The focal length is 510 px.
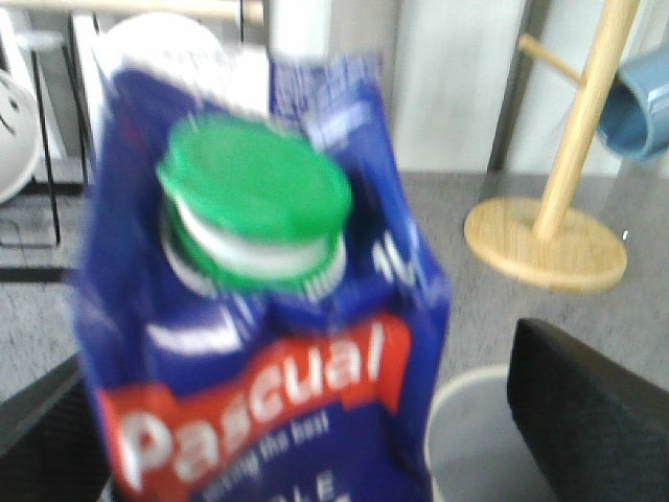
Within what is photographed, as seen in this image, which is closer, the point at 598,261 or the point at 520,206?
the point at 598,261

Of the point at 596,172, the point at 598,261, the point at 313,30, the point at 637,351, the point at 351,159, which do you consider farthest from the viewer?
the point at 596,172

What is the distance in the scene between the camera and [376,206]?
0.293 ft

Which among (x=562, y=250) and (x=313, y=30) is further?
(x=313, y=30)

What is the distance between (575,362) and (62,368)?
0.081m

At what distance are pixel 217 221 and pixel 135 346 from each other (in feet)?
0.067

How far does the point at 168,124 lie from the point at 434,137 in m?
0.472

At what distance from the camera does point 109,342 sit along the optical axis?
6.9cm

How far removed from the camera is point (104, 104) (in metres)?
0.090

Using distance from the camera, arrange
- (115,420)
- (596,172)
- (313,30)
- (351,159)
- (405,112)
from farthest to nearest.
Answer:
(596,172)
(405,112)
(313,30)
(351,159)
(115,420)

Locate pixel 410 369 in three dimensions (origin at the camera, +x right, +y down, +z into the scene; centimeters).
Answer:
(1.2, 2.3, 8.3)

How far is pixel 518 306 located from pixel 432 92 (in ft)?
0.769

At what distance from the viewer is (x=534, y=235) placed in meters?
0.441

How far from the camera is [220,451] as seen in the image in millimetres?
76

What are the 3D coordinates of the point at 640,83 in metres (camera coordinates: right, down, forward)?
(0.222, -0.105, 0.377)

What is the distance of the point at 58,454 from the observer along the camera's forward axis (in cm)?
7.2

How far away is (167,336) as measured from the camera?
0.235ft

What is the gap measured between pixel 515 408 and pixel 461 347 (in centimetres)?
26.2

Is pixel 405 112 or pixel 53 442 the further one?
pixel 405 112

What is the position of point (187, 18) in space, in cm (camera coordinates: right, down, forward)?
(-9.3, -13.2, 32.5)

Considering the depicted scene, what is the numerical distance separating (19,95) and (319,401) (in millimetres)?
348

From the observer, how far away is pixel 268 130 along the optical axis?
3.79 inches

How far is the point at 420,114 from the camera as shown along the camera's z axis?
20.76 inches
